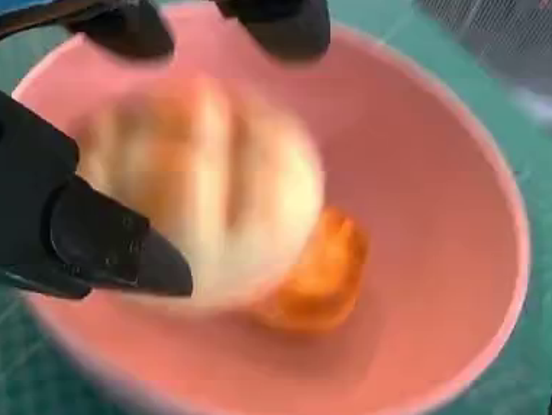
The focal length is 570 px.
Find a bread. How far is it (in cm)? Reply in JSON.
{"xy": [316, 298], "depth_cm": 23.1}
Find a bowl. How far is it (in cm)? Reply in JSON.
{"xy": [419, 171], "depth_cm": 26.4}
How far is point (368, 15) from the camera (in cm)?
48.6
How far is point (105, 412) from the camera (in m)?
0.228
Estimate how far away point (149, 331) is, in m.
0.221
